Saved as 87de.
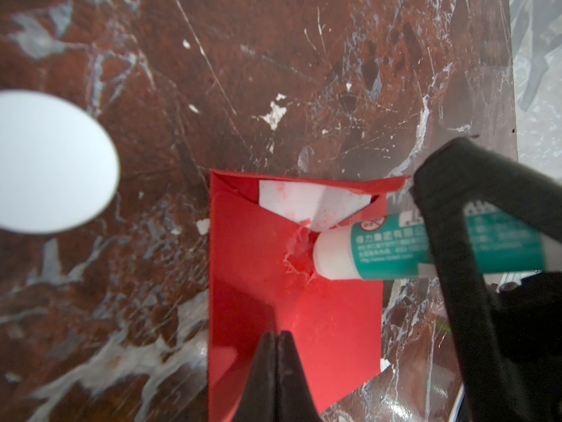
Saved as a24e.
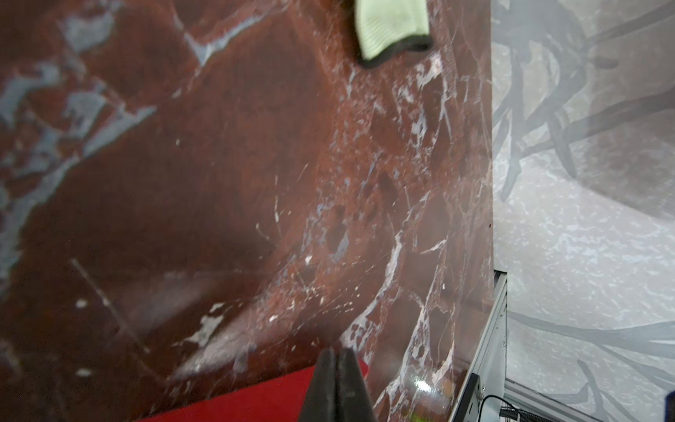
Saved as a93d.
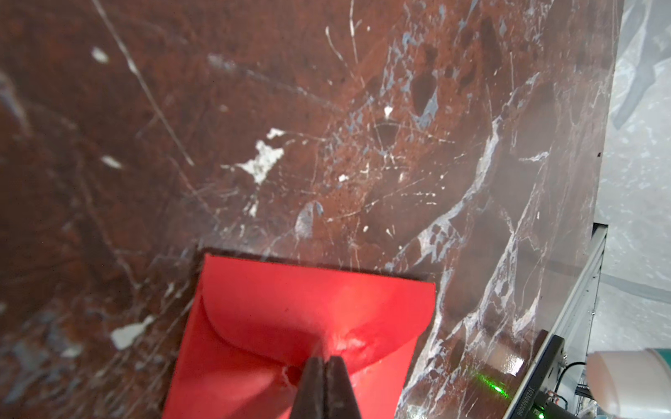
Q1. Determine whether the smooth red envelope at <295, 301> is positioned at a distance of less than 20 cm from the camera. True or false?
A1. true

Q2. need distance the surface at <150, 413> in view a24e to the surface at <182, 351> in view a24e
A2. 1.9 cm

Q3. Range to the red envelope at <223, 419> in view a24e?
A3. 9.3 cm

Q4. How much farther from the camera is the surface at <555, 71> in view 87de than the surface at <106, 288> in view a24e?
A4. 28.3 cm

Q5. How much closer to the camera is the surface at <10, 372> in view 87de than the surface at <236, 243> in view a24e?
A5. 4.9 cm

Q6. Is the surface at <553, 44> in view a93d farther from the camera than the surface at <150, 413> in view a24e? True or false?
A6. true

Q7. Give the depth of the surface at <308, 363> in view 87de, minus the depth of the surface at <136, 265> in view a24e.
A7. 3.1 cm

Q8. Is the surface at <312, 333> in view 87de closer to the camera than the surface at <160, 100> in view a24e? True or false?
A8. false

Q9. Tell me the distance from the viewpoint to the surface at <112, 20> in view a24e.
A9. 7.3 cm

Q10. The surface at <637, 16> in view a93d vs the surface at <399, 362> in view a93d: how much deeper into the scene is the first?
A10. 20.7 cm

